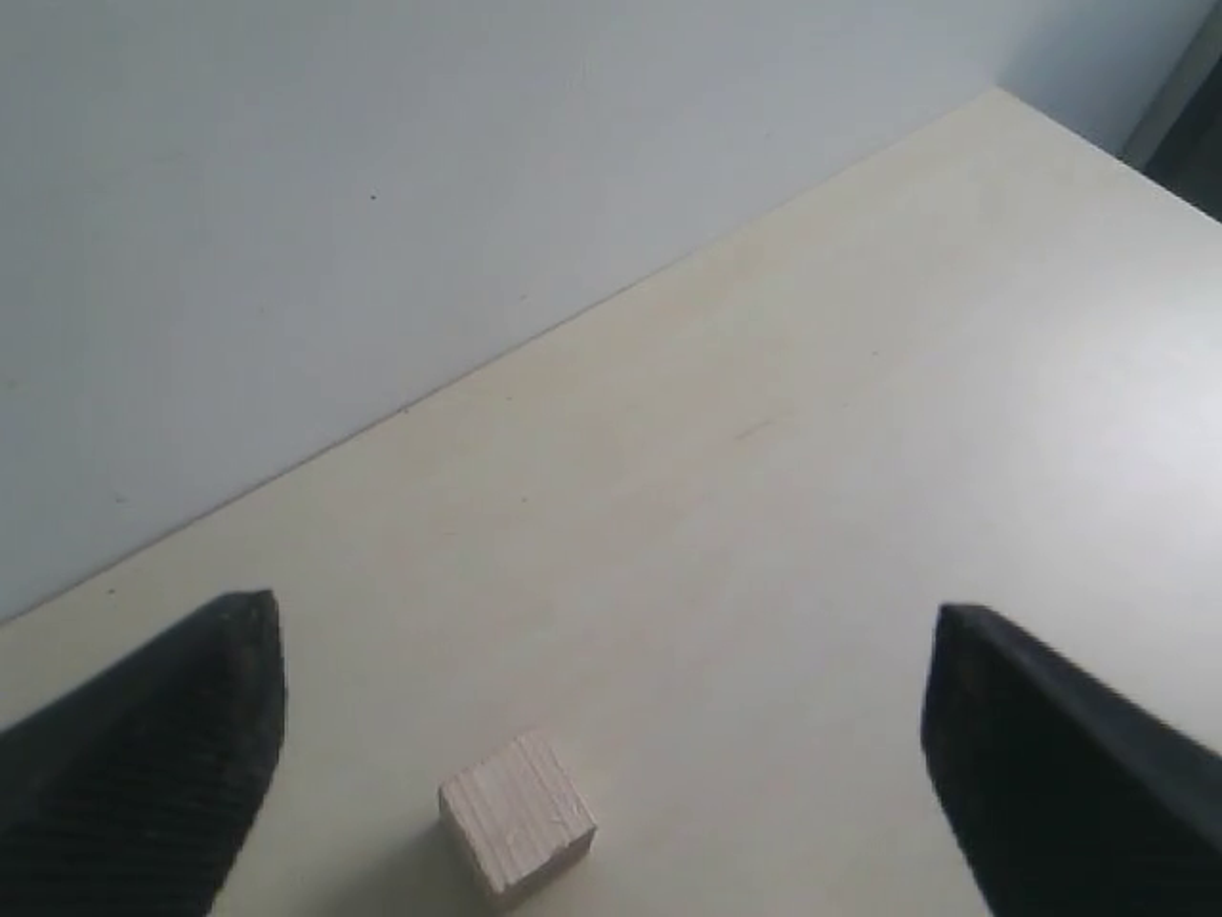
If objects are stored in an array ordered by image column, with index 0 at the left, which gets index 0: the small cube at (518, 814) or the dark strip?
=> the small cube
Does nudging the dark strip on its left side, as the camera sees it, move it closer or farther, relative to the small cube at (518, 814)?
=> farther
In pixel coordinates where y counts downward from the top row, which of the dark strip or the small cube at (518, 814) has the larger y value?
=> the small cube
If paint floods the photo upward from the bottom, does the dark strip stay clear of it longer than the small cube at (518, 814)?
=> yes
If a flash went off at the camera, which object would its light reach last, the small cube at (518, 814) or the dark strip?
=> the dark strip
